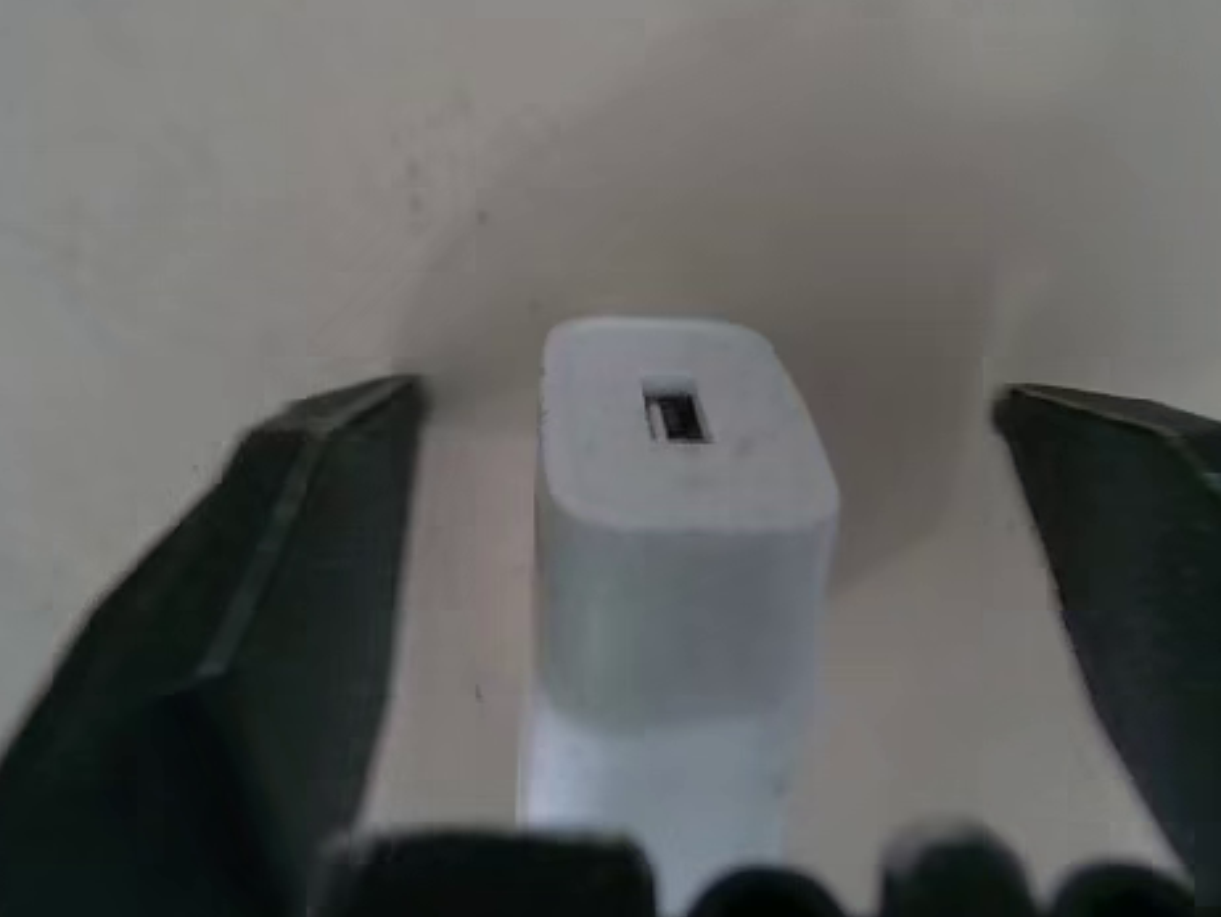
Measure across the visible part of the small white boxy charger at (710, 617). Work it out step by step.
True size ≈ 2.3 cm
Opposite edges: (531, 609), (819, 622)
Size in the image = √((819 - 531)² + (622 - 609)²) = 288 px
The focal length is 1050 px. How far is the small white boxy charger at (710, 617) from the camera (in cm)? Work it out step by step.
Distance from the camera = focal length · true size / size in the image = 1050 · 2.3 / 288 = 8.4 cm
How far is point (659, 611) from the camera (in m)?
0.079
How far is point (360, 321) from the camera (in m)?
0.104
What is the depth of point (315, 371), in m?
0.105
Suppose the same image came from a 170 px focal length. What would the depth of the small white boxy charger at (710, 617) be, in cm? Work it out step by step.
Distance from the camera = focal length · true size / size in the image = 170 · 2.3 / 288 = 1.4 cm
